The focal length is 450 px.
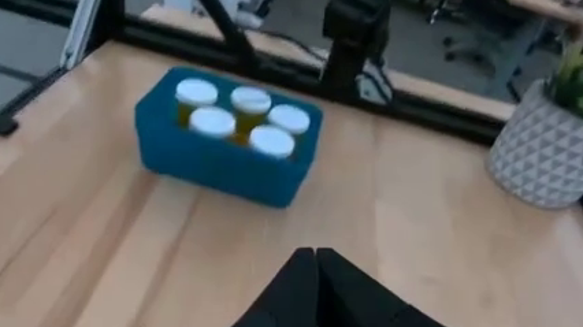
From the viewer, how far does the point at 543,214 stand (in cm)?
58.3

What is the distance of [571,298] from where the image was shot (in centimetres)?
46.7

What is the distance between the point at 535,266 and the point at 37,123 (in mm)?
573

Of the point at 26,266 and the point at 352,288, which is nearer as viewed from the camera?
the point at 352,288

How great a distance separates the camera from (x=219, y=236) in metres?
0.415

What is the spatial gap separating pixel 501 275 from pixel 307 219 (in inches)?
8.38

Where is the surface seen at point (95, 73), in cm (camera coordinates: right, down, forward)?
(-26.4, -12.1, 59.0)

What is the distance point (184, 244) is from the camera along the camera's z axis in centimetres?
39.7

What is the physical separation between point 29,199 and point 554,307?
520 millimetres

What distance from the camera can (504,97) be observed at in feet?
9.616

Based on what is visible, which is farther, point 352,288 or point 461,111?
point 461,111

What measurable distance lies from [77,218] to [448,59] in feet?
10.992

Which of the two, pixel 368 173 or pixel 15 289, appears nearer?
pixel 15 289

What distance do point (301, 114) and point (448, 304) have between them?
0.798ft

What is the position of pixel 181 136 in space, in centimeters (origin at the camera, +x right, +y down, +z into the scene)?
(-10.7, -2.6, 42.8)

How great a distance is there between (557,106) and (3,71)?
7.213 ft

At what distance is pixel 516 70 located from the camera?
2.998 meters

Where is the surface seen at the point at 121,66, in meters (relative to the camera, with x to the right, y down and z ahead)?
(-0.241, -0.137, 0.623)

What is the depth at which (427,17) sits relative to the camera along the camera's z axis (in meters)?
3.961

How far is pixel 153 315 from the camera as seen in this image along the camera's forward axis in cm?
33.3

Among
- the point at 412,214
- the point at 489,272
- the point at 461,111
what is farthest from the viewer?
the point at 461,111

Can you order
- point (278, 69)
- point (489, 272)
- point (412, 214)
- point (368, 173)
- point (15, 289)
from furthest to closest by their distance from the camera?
point (278, 69)
point (368, 173)
point (412, 214)
point (489, 272)
point (15, 289)

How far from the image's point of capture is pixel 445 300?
1.382 ft
